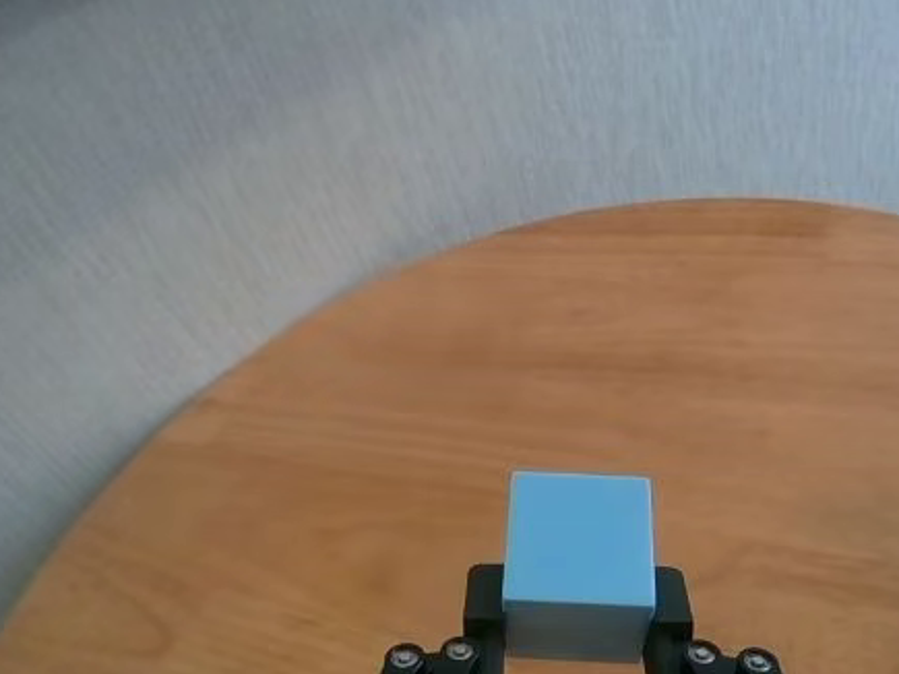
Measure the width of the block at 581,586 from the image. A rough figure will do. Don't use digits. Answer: twenty-nine millimetres
